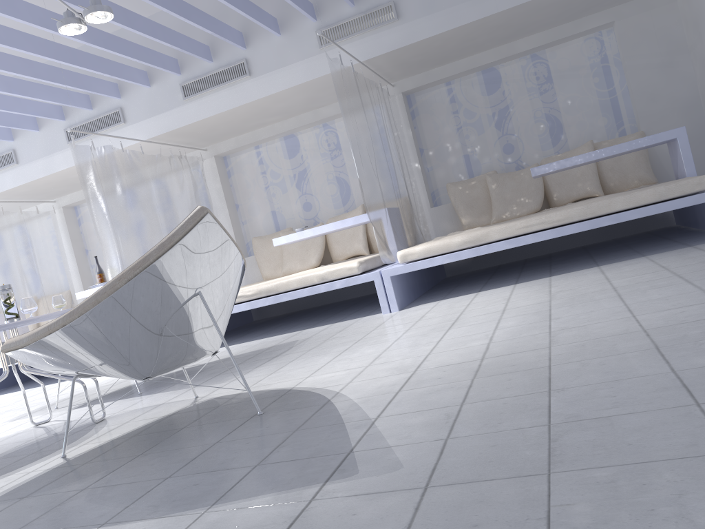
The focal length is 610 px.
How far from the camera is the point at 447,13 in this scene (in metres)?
4.87

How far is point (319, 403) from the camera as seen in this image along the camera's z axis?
2.07m

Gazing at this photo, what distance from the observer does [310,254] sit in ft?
20.5

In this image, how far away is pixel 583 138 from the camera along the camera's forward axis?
576cm

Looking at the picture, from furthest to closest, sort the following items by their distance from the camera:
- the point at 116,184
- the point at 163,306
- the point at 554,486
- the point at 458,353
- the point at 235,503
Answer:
the point at 116,184
the point at 458,353
the point at 163,306
the point at 235,503
the point at 554,486

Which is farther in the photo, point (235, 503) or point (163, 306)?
point (163, 306)

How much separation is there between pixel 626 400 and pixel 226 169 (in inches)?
241

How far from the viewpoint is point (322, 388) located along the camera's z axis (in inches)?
90.6

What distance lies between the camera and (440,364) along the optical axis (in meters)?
2.19

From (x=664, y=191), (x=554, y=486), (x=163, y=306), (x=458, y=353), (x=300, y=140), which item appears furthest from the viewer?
(x=300, y=140)

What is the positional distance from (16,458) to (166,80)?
4.14 meters

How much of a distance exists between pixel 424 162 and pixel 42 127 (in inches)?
154

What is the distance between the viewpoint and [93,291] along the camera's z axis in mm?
5941

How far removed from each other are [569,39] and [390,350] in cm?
426

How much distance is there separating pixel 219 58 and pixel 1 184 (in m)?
2.87

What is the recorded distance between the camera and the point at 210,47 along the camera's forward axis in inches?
218

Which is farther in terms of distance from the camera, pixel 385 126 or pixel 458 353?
pixel 385 126

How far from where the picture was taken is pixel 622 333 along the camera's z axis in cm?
196

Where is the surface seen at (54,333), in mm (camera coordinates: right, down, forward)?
(-964, 222, 1977)

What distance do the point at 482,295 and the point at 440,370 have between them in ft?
6.04

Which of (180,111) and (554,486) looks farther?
(180,111)

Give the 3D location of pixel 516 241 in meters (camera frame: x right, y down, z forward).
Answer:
(1.04, -0.15, 3.89)

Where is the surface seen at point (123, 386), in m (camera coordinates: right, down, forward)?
(-1.45, 0.77, 3.87)
